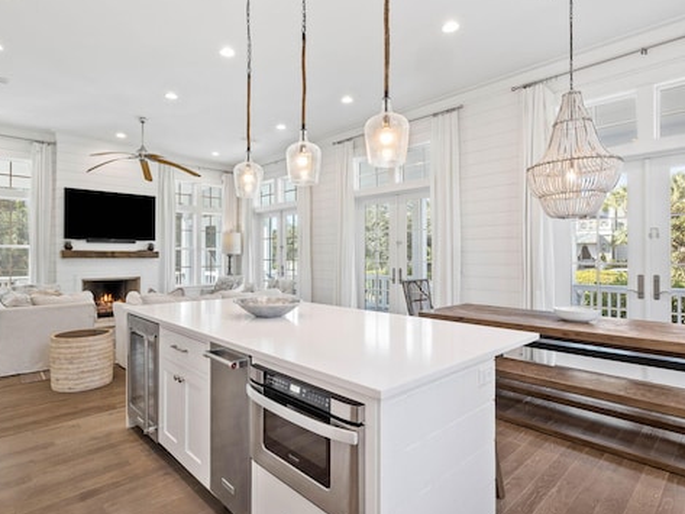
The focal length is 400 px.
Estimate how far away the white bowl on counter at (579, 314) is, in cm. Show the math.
Edge pixels: (552, 311), (601, 316)
Real size ≈ 34.6 cm
Size in pixels = √((601 − 552)² + (316 − 311)²) = 49 px
Depth = focal length × real size ÷ size in pixels = 400 × 34.6 ÷ 49 = 282.4 cm
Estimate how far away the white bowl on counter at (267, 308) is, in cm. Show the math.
Edge pixels: (236, 303), (299, 303)
Real size ≈ 36.1 cm
Size in pixels = 299 − 236 = 63 px
Depth = focal length × real size ÷ size in pixels = 400 × 36.1 ÷ 63 = 229.2 cm
